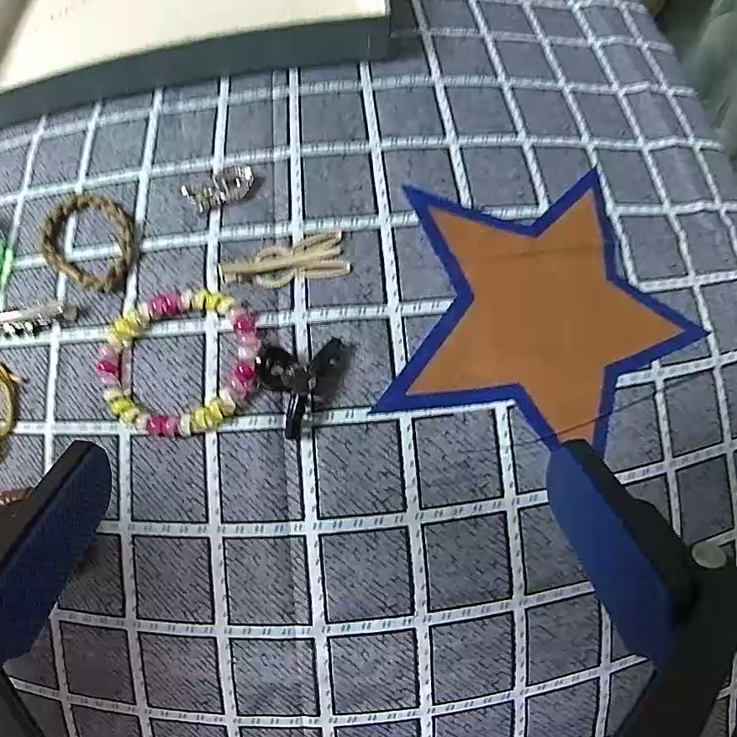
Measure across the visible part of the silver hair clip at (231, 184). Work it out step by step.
Real size ~ 3.2 cm
Opposite edges: (191, 201), (254, 175)
Size in the image = sqrt((254 - 191)**2 + (201 - 175)**2) = 68 px
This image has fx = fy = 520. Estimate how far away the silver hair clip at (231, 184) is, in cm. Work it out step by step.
Depth = focal length * real size / size in the image = 520 * 3.2 / 68 = 24.5 cm
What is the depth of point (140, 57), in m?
0.240
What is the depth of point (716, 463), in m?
0.178
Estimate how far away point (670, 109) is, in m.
0.248
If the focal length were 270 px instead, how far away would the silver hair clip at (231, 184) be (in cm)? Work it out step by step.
Depth = focal length * real size / size in the image = 270 * 3.2 / 68 = 12.7 cm
